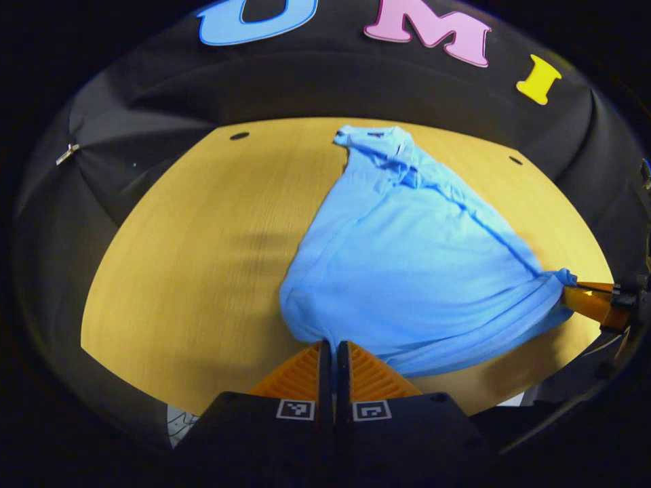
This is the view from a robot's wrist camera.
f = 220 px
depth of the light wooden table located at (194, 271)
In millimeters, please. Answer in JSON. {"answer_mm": 212}
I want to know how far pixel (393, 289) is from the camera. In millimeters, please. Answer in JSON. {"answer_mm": 194}
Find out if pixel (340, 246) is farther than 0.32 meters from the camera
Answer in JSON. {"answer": false}
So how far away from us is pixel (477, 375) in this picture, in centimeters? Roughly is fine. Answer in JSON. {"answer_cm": 13}
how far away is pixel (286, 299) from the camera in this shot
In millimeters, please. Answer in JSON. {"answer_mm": 186}
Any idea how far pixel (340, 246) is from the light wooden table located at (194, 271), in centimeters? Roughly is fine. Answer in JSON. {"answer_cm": 17}
